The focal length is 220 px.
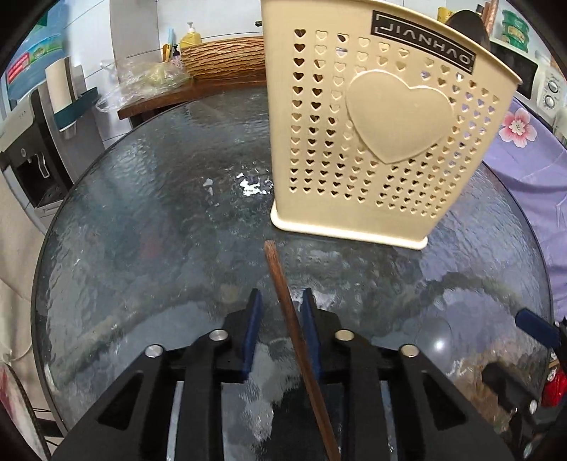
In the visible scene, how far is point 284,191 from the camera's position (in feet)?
0.46

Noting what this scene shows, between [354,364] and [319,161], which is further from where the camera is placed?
[319,161]

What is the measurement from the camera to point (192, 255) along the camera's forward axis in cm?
15.3

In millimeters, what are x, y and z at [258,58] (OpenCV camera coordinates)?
(-73, -545, 488)

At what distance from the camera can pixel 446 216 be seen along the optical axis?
0.613 feet

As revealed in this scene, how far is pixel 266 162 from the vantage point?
0.23 meters

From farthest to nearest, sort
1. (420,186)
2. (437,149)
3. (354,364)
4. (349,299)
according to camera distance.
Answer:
(349,299) > (420,186) > (437,149) > (354,364)

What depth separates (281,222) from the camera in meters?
0.16

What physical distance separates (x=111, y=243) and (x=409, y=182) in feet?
0.80

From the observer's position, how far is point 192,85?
522mm

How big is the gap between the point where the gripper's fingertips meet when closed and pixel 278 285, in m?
0.008

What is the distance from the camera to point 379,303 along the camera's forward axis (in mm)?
131

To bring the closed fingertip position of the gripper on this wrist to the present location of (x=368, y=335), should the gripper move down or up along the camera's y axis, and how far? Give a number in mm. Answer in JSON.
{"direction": "down", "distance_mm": 26}

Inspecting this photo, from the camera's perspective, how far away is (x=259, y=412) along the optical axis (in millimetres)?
90

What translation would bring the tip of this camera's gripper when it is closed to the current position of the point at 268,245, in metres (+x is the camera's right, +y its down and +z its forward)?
(-0.010, -0.030, 0.025)

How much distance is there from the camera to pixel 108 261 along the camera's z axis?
0.474 feet

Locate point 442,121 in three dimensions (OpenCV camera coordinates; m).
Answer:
(0.079, -0.058, 0.075)

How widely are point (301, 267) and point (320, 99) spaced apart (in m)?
0.11

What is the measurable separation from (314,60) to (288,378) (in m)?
0.16

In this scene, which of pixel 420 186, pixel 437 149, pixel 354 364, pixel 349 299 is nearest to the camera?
pixel 354 364

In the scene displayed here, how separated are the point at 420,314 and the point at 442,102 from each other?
0.438 feet

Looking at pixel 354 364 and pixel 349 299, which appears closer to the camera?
pixel 354 364

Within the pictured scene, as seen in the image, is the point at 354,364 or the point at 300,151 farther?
the point at 300,151

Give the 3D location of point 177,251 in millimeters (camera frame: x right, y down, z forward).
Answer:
(-82, 10, 154)

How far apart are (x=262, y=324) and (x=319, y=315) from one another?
0.05 meters

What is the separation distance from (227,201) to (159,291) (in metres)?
0.10

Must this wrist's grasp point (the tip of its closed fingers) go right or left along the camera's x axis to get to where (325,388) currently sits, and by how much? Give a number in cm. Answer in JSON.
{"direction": "right", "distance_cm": 2.4}
